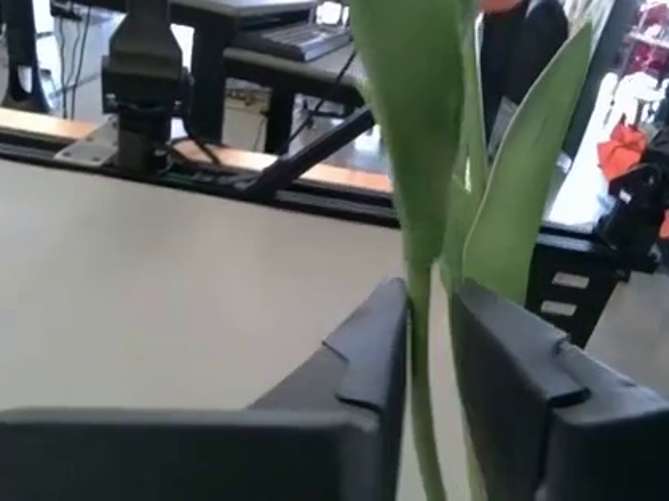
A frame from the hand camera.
the leaf at (508, 220) left-right relation to gripper - right
fingertip centering move for the thin green stem at (419, 272) - left: 0.2 cm / up: 0.9 cm
vertical aim offset for the leaf at (508, 220), gripper frame - up: 1.0 cm
